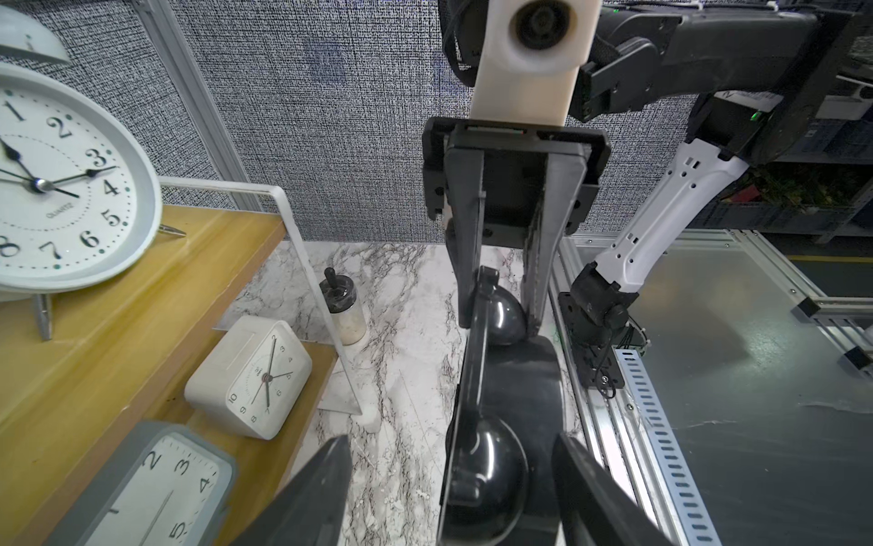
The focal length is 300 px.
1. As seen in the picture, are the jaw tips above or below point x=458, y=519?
Above
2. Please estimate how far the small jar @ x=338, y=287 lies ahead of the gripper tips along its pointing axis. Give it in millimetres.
370
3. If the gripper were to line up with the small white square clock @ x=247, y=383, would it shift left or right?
left
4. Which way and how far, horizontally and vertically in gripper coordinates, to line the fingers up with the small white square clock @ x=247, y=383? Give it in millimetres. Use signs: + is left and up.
[+166, -100]
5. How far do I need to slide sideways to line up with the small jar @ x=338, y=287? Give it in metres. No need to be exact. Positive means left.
+0.17
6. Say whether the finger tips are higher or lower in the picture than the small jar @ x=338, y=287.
Lower
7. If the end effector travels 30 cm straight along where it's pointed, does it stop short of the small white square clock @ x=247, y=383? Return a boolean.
False
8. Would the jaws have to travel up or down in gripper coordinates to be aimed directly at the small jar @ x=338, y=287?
down
